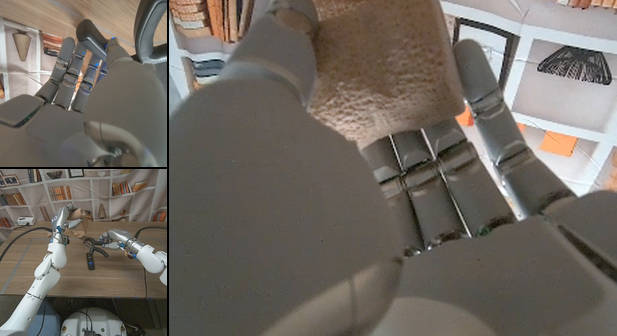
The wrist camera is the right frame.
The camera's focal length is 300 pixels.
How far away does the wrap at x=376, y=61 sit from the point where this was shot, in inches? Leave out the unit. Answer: 4.5
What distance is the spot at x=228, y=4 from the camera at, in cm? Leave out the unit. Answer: 66.7
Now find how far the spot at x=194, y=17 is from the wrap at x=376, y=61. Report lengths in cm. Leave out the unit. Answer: 81.3
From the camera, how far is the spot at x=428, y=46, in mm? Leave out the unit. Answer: 112
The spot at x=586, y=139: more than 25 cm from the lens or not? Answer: yes
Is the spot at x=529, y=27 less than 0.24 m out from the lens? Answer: no
